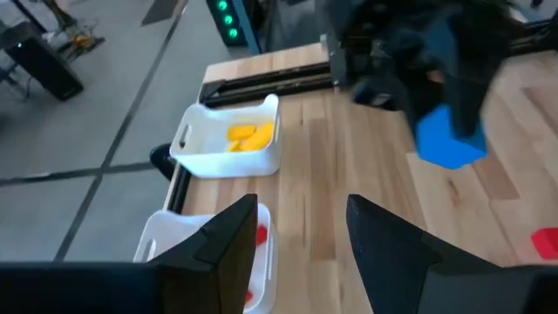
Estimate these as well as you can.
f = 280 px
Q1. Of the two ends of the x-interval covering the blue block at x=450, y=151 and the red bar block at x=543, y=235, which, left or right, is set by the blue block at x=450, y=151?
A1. Left.

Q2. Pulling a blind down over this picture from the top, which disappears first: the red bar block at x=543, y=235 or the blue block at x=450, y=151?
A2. The blue block.

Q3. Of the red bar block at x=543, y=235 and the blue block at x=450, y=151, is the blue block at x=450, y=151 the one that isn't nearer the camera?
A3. No.

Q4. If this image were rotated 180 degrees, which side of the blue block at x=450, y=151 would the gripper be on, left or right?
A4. Right.

